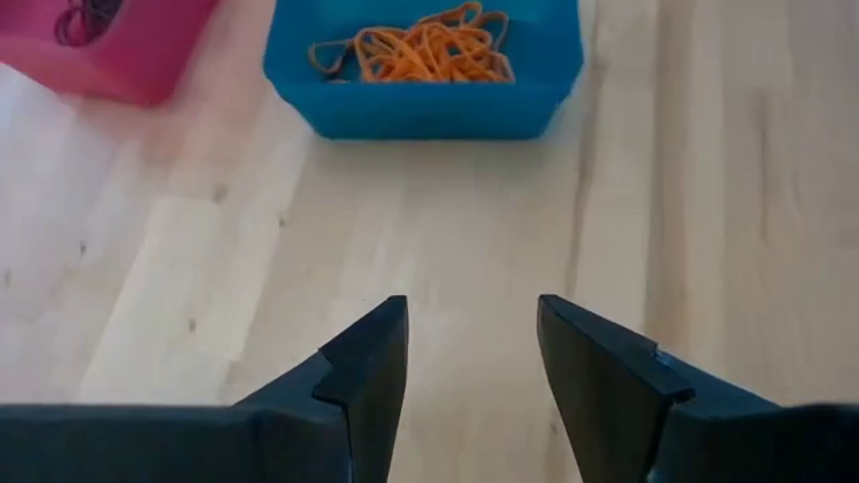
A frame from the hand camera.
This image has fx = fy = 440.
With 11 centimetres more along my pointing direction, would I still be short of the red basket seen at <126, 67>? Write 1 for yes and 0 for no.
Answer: 1
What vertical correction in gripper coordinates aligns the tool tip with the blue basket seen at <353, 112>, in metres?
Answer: Up by 0.042 metres
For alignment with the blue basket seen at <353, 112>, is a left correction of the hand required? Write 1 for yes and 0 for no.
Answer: 1
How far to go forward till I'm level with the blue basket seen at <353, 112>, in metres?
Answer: 0.186 metres
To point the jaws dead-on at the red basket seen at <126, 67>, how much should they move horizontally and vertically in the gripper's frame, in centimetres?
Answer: Left by 21.6 centimetres; up by 7.0 centimetres
